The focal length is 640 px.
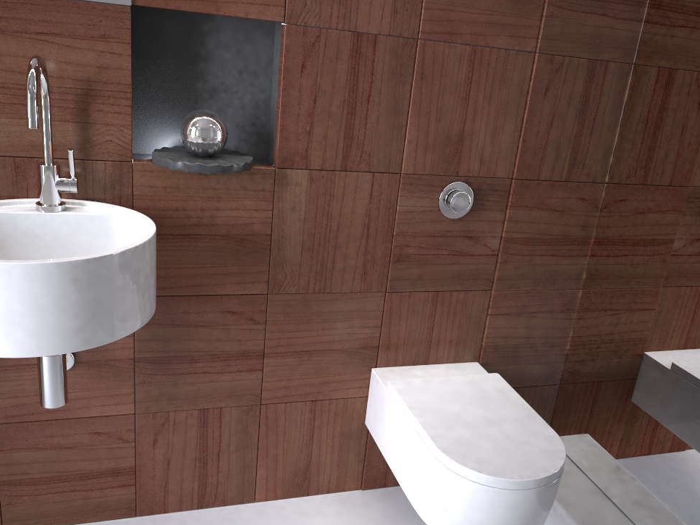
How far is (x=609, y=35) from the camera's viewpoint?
5.34 ft

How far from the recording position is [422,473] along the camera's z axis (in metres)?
1.45

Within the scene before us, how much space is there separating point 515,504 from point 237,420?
746 millimetres

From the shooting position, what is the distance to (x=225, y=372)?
1644 mm

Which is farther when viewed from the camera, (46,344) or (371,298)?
(371,298)

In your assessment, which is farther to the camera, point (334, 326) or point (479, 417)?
point (334, 326)

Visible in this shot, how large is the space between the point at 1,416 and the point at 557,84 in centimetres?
158

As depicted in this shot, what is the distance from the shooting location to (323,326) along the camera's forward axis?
168 centimetres

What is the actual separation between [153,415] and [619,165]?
139 cm

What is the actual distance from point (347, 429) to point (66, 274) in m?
1.00

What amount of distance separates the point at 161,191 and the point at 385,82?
22.7 inches

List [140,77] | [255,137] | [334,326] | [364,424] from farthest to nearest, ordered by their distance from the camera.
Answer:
[364,424], [334,326], [255,137], [140,77]

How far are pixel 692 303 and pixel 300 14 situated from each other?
1117 millimetres

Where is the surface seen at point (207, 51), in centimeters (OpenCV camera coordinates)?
(-33, -49, 148)

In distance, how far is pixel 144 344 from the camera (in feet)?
5.10

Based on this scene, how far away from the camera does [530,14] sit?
1.55m

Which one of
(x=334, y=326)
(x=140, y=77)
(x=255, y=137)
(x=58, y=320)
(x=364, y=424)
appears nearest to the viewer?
(x=58, y=320)

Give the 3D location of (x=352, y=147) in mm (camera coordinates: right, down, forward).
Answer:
(5, -276, 1540)

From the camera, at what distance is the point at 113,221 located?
1.36 metres

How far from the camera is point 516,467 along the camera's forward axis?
1355mm

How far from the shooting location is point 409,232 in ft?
5.44

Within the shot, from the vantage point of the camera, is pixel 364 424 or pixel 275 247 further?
pixel 364 424

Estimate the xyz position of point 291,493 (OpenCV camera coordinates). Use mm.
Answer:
(-168, 660, 1834)
